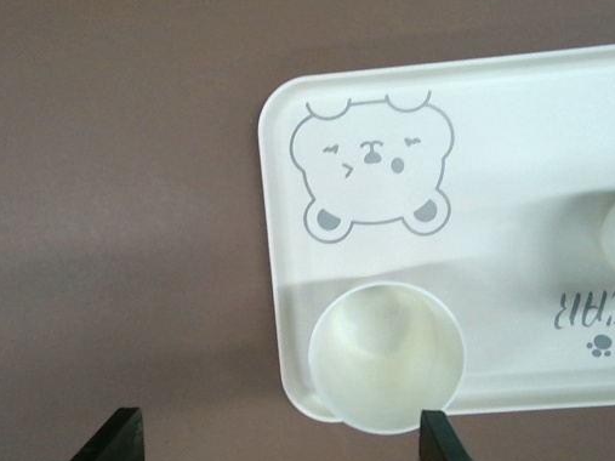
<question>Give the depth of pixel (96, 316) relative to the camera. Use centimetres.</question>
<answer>32.4 centimetres</answer>
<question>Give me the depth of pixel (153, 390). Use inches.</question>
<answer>12.7 inches</answer>
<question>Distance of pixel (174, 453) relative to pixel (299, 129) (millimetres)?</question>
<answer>240 millimetres</answer>
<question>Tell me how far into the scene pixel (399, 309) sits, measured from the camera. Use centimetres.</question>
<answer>30.5 centimetres</answer>
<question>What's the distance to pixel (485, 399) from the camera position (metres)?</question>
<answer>0.301 metres</answer>
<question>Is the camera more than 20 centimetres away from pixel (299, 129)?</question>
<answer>Yes</answer>
